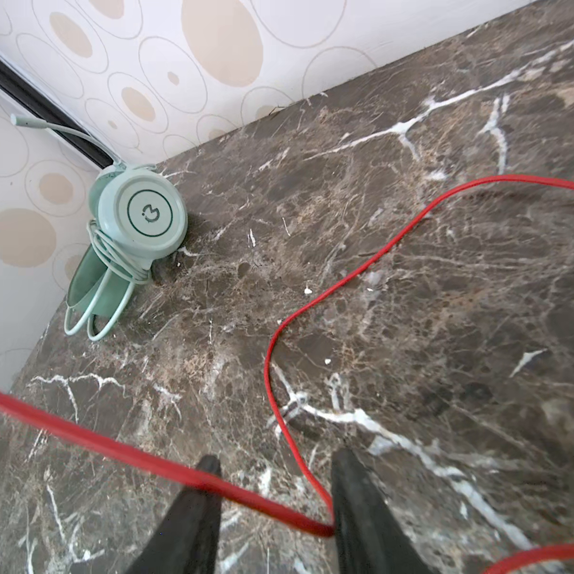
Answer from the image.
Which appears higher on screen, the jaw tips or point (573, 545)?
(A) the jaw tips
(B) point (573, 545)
(A) the jaw tips
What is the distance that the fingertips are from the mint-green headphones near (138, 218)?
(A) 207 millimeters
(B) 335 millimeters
(B) 335 millimeters
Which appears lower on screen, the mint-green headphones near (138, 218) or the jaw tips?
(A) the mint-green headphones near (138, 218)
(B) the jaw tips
(B) the jaw tips
